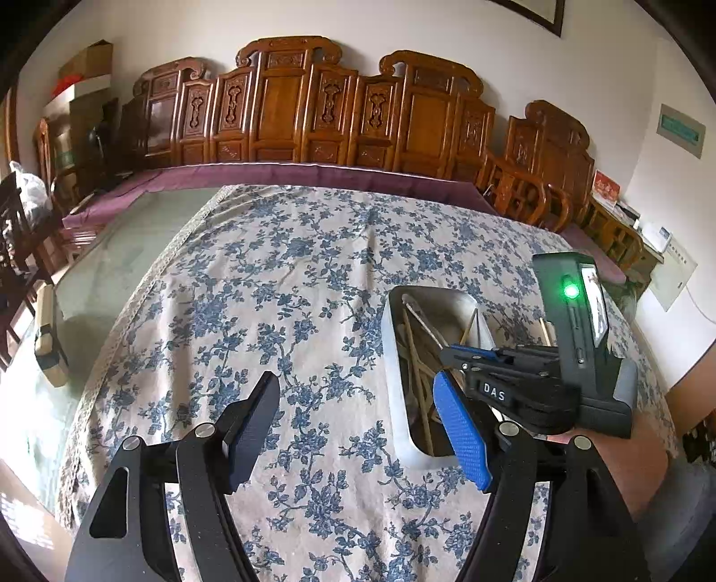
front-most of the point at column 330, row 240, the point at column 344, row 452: the point at column 344, row 452
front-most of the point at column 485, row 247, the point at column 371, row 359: the point at column 371, row 359
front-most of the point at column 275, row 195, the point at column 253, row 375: the point at column 253, row 375
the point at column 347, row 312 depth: 36 cm
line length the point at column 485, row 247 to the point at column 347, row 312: 37 cm
